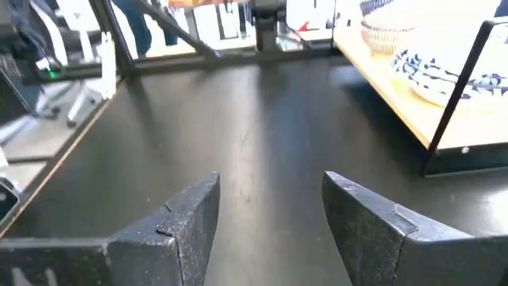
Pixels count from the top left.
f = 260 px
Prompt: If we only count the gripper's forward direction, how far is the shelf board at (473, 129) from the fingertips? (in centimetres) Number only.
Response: 19.8

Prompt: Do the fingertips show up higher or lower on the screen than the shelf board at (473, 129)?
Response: lower

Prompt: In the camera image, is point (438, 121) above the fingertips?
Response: yes

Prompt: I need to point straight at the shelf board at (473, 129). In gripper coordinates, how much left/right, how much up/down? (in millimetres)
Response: right 255, then down 39

